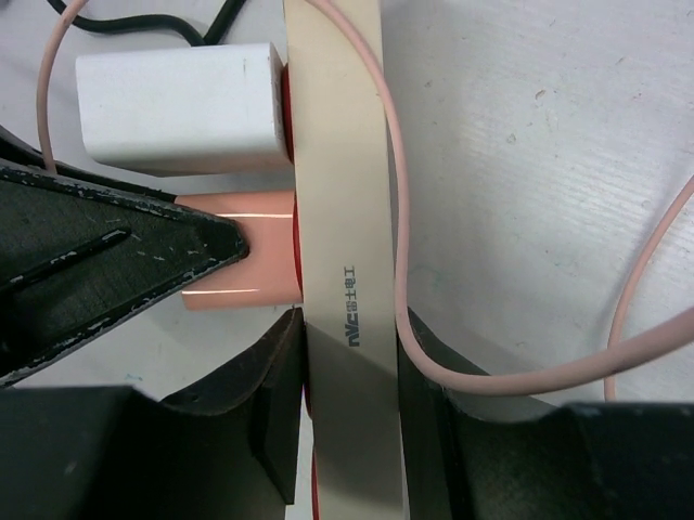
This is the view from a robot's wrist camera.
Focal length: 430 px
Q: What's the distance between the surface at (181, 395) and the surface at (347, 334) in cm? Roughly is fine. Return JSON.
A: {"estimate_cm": 6}
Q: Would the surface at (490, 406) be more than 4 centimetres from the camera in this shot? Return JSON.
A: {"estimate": true}
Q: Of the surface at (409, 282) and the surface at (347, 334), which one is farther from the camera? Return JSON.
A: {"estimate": "surface at (409, 282)"}
